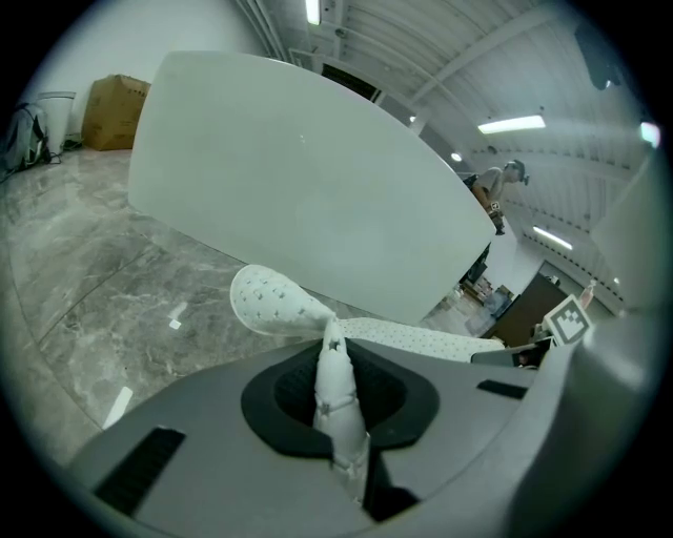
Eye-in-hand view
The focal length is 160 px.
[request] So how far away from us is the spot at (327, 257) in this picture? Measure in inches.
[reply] 19.1 in
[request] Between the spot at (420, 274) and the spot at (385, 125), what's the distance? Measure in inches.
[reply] 19.1 in
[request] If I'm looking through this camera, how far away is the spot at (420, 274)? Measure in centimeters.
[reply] 54.0 cm
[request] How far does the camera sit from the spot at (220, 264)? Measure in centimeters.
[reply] 41.2 cm
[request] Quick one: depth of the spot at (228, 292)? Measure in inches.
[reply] 14.0 in
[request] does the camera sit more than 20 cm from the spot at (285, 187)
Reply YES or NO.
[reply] YES
